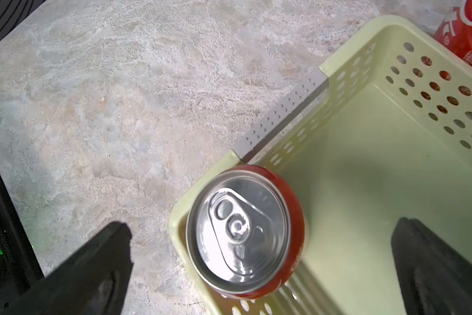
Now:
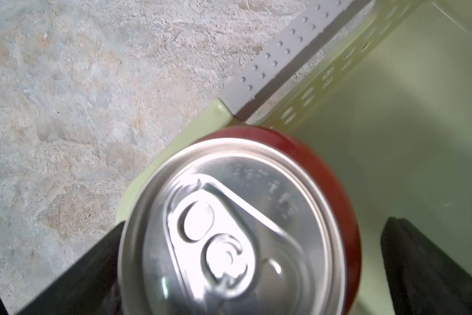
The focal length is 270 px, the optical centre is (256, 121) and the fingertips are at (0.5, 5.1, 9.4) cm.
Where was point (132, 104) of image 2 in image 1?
[165, 149]
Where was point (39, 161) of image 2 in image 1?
[92, 192]
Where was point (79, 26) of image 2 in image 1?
[128, 93]
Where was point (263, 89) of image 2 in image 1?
[259, 143]
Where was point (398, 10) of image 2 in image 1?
[346, 92]
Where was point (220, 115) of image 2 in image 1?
[233, 159]
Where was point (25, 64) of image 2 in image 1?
[86, 119]
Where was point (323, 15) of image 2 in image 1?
[298, 98]
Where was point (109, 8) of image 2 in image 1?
[151, 80]
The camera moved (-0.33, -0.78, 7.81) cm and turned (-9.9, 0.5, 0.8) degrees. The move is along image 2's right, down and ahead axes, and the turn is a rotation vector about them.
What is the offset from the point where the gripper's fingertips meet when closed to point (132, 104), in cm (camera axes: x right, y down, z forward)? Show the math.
Same point in image 1: (165, 149)
Lens distortion: small
With the camera's turn undone = (165, 149) rotated by (9.9, -0.5, -0.8) degrees = (163, 104)
Disparity in x = 163 - 132 = 31 px
Pixels from centre = 163 - 256 = -93 px
Depth = (focal length * move right - pixels from centre * move ahead) / disparity = (270 * (-0.33) - (-93) * 7.81) / 31 = (-89.1 - (-726.33)) / 31 = 637.23 / 31 = 20.6 cm
Right of the camera = (x - centre x) * depth / focal length = (132 - 256) * 20.6 / 270 = -9.5 cm
Down from the camera = (y - centre y) * depth / focal length = (104 - 121) * 20.6 / 270 = -1.3 cm
Offset = (right, down, depth) - fingertips = (-9.5, -1.3, 20.6) - (0.5, 5.1, 9.4) = (-10.0, -6.4, 11.2) cm
Is that point where the fingertips would close? no
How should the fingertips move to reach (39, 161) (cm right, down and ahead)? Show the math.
Same point in image 1: (92, 192)
Lens distortion: small
With the camera's turn undone = (92, 192) rotated by (9.9, -0.5, -0.8) degrees = (94, 146)
Disparity in x = 94 - 39 = 55 px
Pixels from centre = 94 - 256 = -162 px
Depth = (focal length * move right - pixels from centre * move ahead) / disparity = (270 * (-0.33) - (-162) * 7.81) / 55 = (-89.1 - (-1265.22)) / 55 = 1176.12 / 55 = 21.4 cm
Right of the camera: about -17.3 cm
Down from the camera: about 3.0 cm
Offset = (right, down, depth) - fingertips = (-17.3, 3.0, 21.4) - (0.5, 5.1, 9.4) = (-17.8, -2.1, 12.0) cm
Is that point where the fingertips would close? no
